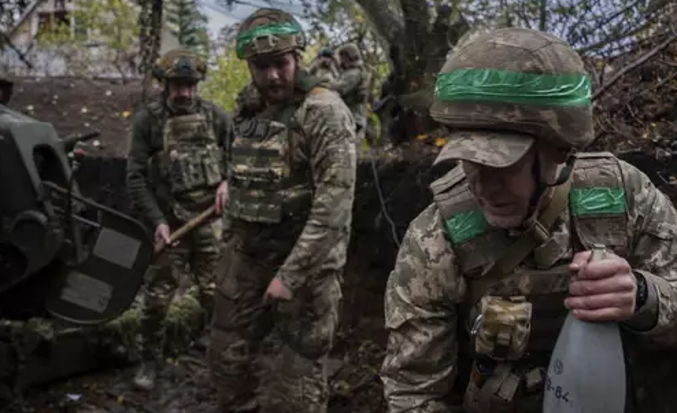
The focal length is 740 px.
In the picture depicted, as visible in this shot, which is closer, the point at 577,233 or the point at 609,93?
the point at 577,233

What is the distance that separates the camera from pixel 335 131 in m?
3.78

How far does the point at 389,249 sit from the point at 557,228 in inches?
141

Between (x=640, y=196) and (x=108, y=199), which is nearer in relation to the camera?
(x=640, y=196)

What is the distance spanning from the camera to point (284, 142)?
3934mm

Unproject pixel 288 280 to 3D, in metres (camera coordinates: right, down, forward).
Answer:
(-0.25, 0.37, 3.72)

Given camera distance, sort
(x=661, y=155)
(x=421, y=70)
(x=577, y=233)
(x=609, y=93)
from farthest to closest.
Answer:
(x=421, y=70)
(x=609, y=93)
(x=661, y=155)
(x=577, y=233)

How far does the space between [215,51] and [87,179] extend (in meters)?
6.63

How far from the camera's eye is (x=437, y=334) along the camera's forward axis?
6.63 ft

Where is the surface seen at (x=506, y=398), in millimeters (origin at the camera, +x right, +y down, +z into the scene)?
(451, 515, 1977)

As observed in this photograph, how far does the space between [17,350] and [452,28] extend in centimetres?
377

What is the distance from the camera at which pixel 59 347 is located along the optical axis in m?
5.50

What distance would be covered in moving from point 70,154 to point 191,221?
962mm

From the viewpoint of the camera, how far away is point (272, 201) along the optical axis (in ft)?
13.2

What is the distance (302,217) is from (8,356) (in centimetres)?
250

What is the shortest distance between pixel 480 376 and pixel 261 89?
236cm

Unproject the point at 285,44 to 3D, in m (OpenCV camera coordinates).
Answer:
(-0.27, -0.82, 3.78)

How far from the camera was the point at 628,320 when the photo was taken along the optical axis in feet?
5.68

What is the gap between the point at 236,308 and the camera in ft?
14.0

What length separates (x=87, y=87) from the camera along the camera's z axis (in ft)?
47.2

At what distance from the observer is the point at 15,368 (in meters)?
5.13

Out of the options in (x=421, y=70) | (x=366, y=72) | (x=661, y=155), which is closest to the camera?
(x=661, y=155)

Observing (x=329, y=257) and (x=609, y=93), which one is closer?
(x=329, y=257)
